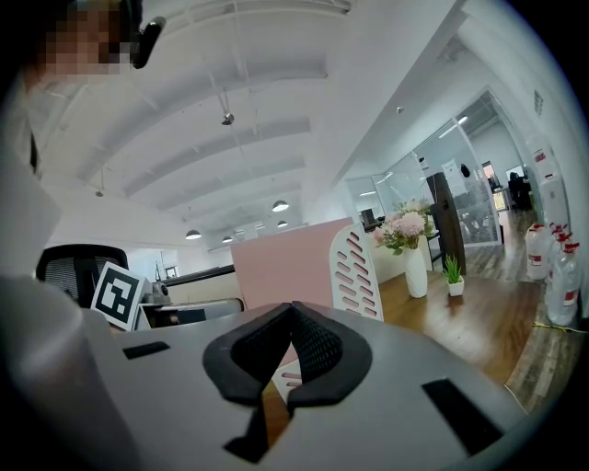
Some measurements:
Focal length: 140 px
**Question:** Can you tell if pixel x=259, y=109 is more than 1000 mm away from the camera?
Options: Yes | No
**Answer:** Yes

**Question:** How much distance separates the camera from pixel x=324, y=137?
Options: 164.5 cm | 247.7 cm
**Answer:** 247.7 cm

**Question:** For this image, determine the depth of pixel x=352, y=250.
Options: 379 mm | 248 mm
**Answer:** 248 mm

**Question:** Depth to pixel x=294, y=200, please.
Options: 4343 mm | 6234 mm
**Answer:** 6234 mm

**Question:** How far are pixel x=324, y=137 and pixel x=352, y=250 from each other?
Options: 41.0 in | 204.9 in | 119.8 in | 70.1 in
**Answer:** 119.8 in

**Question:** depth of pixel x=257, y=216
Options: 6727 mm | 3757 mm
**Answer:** 6727 mm

